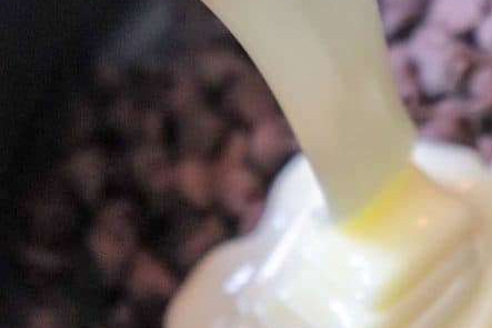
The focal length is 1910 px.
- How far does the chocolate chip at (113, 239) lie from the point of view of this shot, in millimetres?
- 272 millimetres.
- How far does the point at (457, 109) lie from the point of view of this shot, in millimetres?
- 280 millimetres.
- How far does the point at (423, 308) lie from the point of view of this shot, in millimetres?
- 247 millimetres.
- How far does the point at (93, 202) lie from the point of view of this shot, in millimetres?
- 277 millimetres.
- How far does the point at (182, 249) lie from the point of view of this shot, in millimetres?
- 272 millimetres.
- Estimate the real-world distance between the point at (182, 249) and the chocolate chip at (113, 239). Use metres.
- 0.01 metres.
